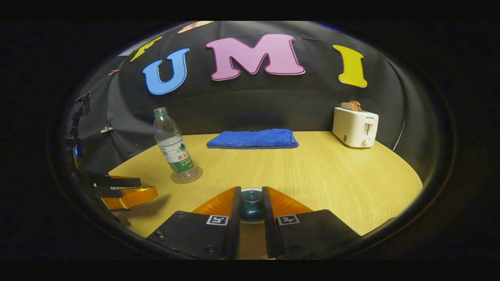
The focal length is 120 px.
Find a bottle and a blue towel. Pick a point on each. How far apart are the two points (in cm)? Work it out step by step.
Bottle: pixel (169, 141), depth ≈ 19.4 cm
Blue towel: pixel (271, 139), depth ≈ 41.0 cm
Difference in the image plane ≈ 23.8 cm
Depth difference = 41.0 − 19.4 = 21.6 cm
Distance = √(difference in the image plane² + depth difference²) = √(23.8² + 21.6²) = 32.1 cm
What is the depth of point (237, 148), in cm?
40.1
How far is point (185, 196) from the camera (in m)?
0.200
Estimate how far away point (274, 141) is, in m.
0.386
